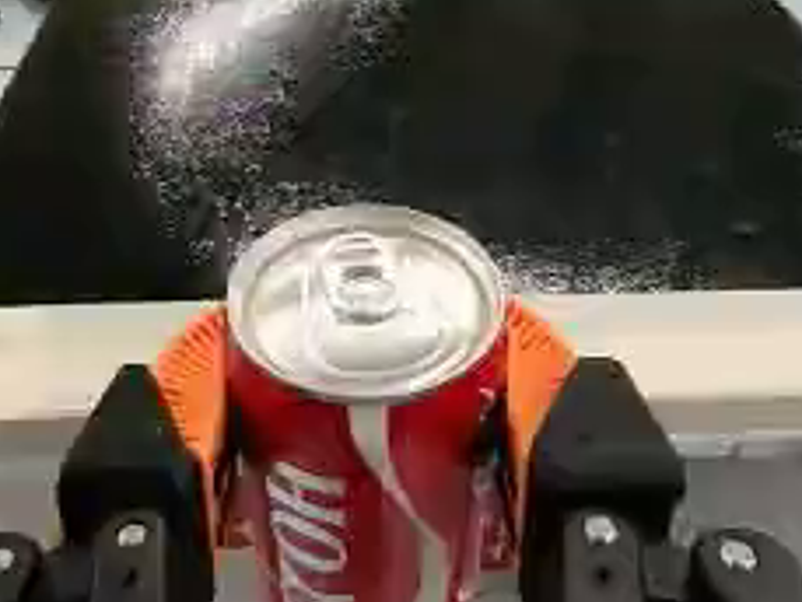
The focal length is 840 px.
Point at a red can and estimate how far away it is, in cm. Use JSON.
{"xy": [383, 523], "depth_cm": 17.2}
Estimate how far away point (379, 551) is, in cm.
17.8
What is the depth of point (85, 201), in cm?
34.7
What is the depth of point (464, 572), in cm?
19.3
